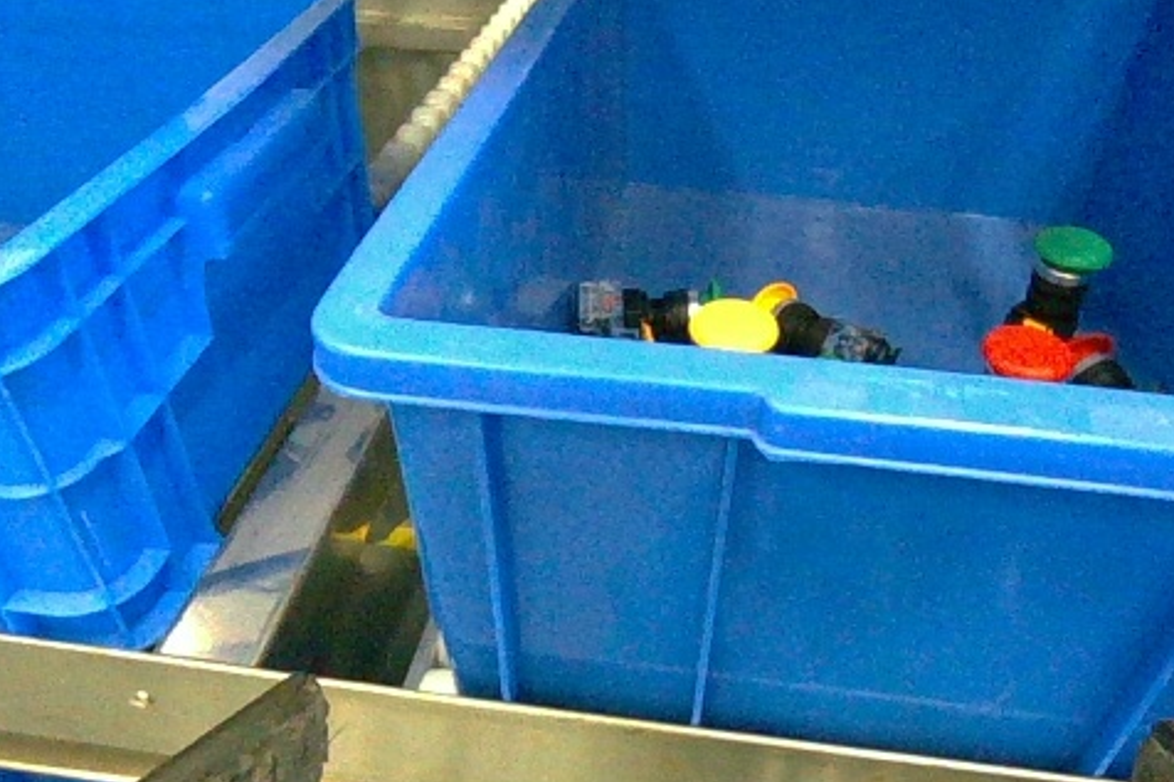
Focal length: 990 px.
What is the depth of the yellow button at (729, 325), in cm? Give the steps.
True size ≈ 4.5 cm
Opposite edges: (689, 325), (778, 325)
Apparent size = 778 - 689 = 89 px
Distance = focal length · true size / apparent size = 990 · 4.5 / 89 = 50.1 cm
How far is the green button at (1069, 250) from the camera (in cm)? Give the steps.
True size ≈ 4.1 cm
Opposite edges: (1037, 250), (1111, 250)
Apparent size = 1111 - 1037 = 74 px
Distance = focal length · true size / apparent size = 990 · 4.1 / 74 = 54.9 cm
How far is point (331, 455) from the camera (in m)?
0.442
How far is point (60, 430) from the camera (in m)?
0.317
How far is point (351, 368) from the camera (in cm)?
25.2
